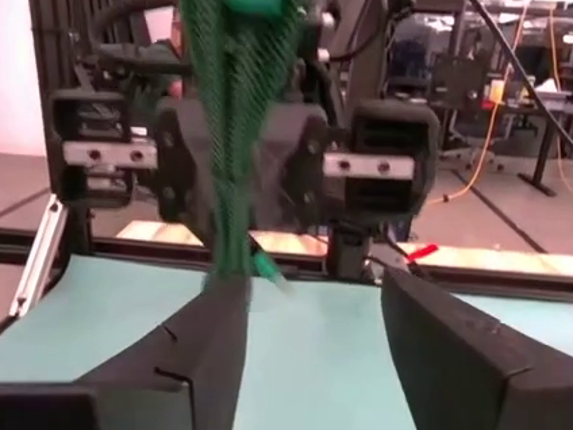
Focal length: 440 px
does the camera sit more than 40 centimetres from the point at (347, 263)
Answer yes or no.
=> yes
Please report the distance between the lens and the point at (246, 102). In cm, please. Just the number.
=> 10.3
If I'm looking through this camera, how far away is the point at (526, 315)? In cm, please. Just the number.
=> 50.9
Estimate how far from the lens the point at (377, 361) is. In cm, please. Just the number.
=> 42.8
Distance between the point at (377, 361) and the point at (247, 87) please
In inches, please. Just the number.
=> 15.1
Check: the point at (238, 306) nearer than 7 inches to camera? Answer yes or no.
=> yes
